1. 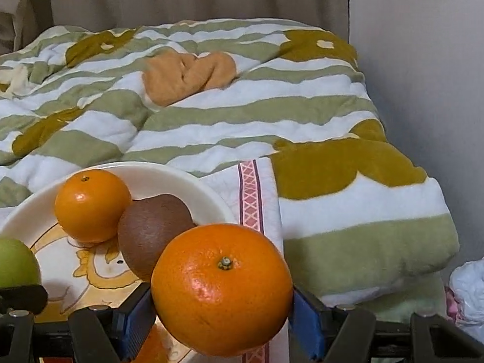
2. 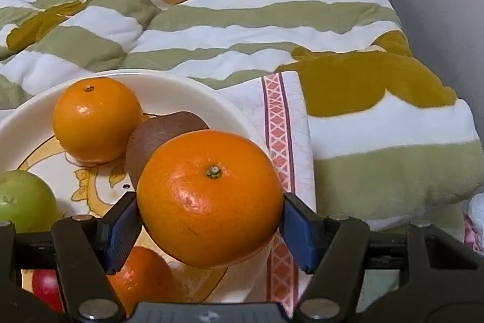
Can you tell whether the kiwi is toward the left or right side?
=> left
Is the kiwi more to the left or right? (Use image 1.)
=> left
